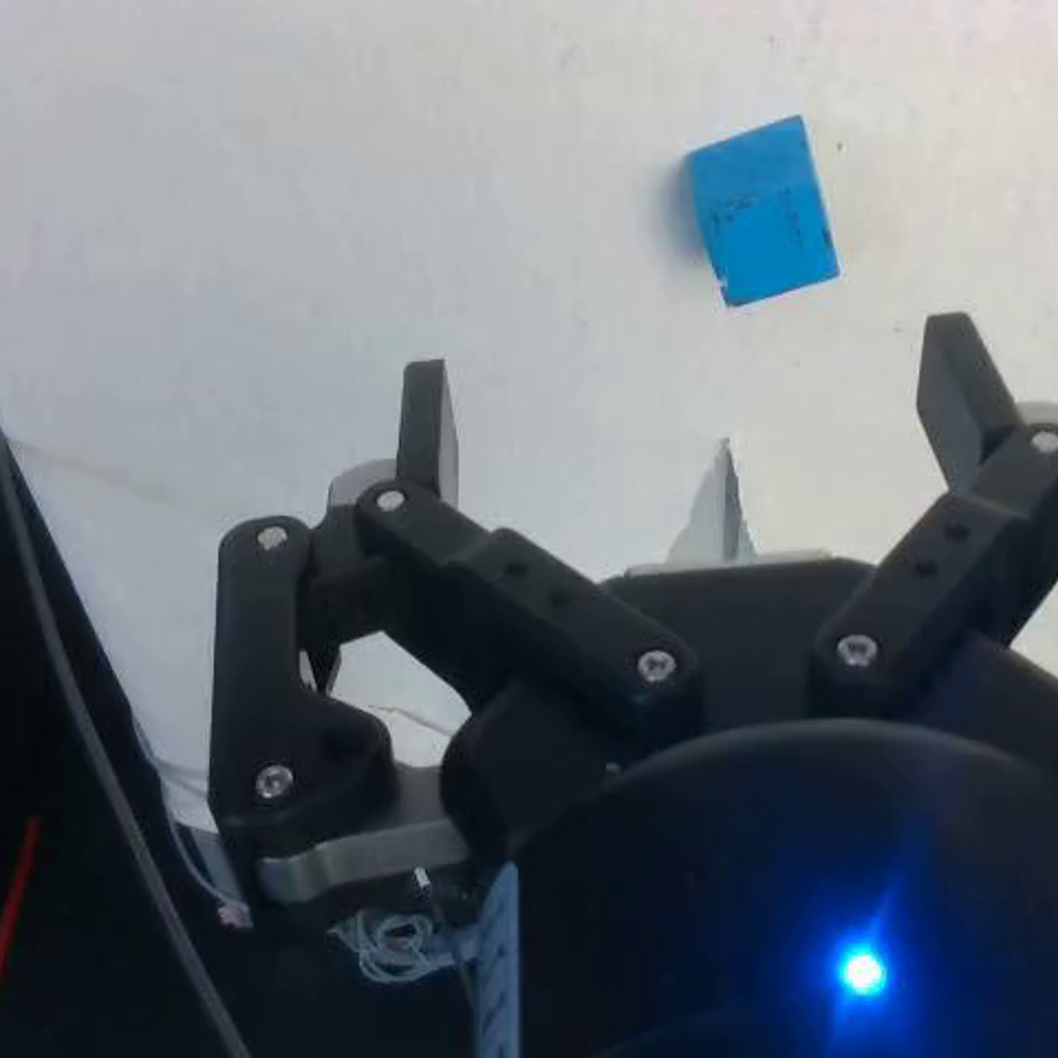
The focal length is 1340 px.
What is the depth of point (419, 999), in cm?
110.0
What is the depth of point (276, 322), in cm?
64.4
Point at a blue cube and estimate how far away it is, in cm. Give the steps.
Location: (765, 230)
Opposite edges: (741, 134), (781, 292)
Apparent size = √((781 − 741)² + (292 − 134)²) = 163 px
Real size ≈ 6.7 cm
Distance from the camera = focal length × real size ÷ apparent size = 1340 × 6.7 ÷ 163 = 55.1 cm
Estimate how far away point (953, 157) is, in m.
0.577
